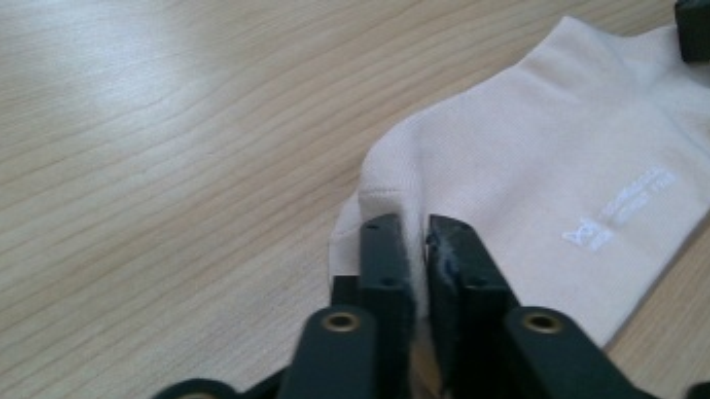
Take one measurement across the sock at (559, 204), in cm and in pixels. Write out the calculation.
Real size ~ 8.5 cm
Edges: (479, 85), (631, 310)
Apparent size = sqrt((631 - 479)**2 + (310 - 85)**2) = 272 px
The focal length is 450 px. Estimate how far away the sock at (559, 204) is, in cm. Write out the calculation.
Distance = focal length * real size / apparent size = 450 * 8.5 / 272 = 14.1 cm
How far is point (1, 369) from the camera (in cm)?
10.2
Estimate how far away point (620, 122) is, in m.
0.161
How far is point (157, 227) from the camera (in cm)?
12.8
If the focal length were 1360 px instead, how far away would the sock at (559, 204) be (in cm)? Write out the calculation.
Distance = focal length * real size / apparent size = 1360 * 8.5 / 272 = 42.5 cm
